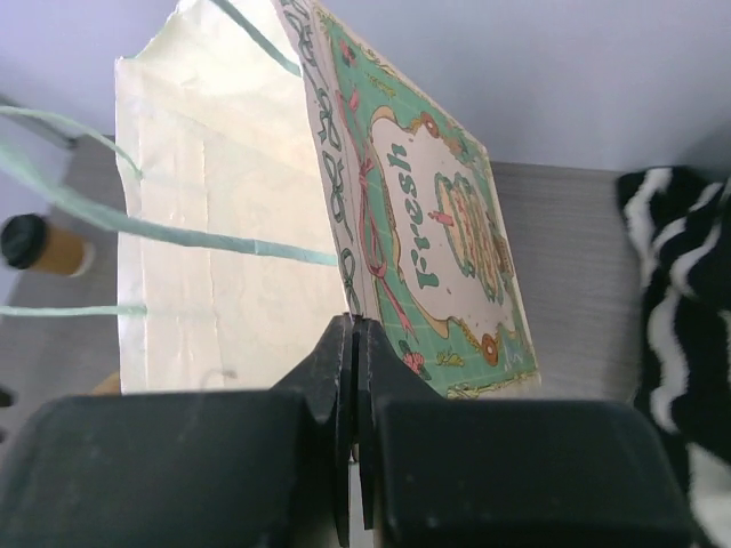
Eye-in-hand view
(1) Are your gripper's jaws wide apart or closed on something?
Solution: They are closed on the edge of something made of paper.
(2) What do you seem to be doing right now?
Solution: I seem to be gripping a decorated paper bag by its edge, perhaps to pick it up or move it.
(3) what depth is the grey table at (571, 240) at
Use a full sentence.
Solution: The distance from the camera to the grey table at (571, 240) is 469 millimeters.
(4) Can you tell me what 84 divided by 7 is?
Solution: 84 divided by 7 is 12.
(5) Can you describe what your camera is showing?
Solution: My dark gripper is holding a cream paper bag with a green illustrated panel and pale green handles above a grey surface, with a brown cup with a dark lid on the left and black-and-white striped fabric on the right.
